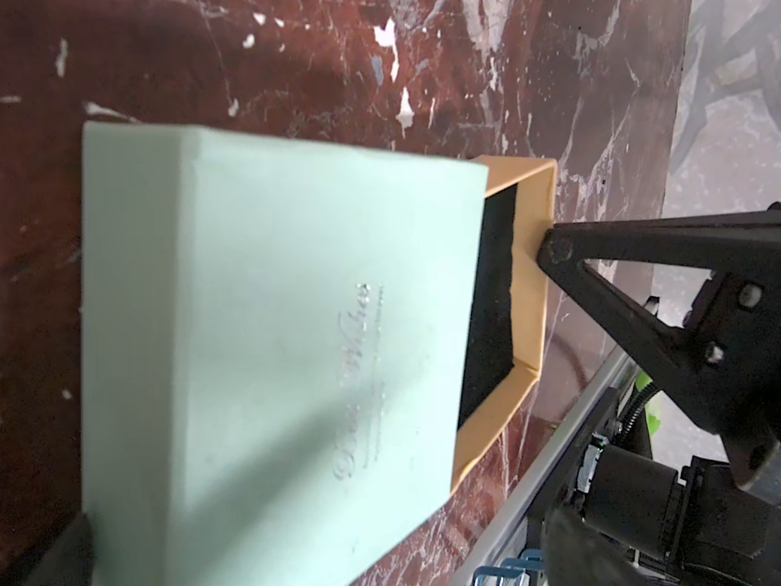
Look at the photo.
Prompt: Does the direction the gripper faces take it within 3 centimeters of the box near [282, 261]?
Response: no

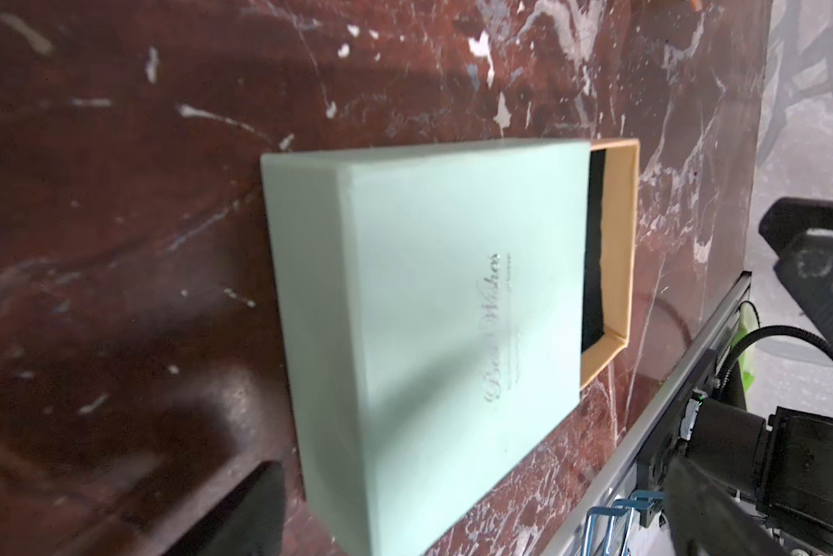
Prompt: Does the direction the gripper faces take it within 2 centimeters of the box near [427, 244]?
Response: no

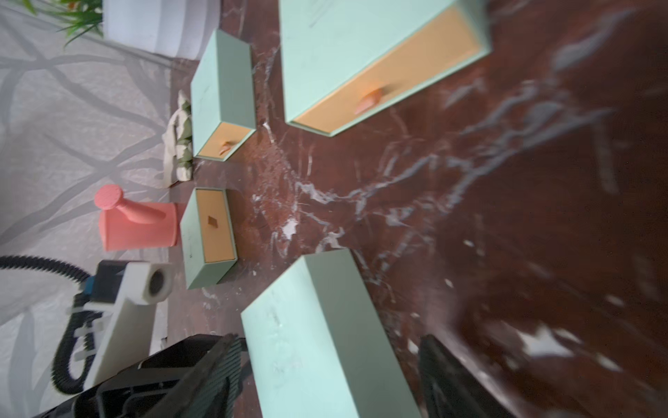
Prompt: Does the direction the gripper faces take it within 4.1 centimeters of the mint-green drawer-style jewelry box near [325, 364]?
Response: yes

